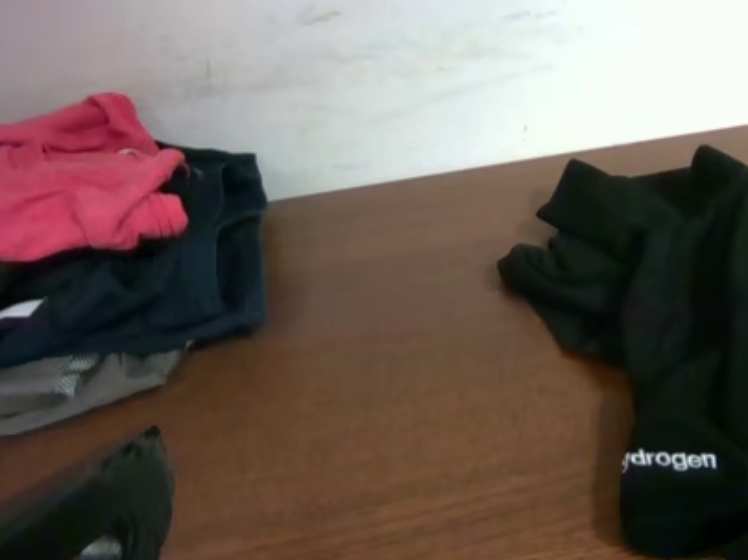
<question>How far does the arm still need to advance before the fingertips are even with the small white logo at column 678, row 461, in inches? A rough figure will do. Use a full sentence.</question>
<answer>Measured along the approach axis, the fingertips are short of the small white logo at column 678, row 461 by 5 in.</answer>
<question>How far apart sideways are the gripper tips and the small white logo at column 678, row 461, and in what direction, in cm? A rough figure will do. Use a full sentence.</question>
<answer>With respect to the gripper tips, the lateral displacement of the small white logo at column 678, row 461 is 10 cm right.</answer>
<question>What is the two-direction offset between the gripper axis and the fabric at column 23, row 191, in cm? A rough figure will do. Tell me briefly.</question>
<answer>Shift 29 cm left and 7 cm down.</answer>
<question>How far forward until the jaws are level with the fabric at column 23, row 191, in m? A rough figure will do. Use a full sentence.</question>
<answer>Depth-wise, along the approach, the fabric at column 23, row 191 lies in front of the fingers by 0.29 m.</answer>
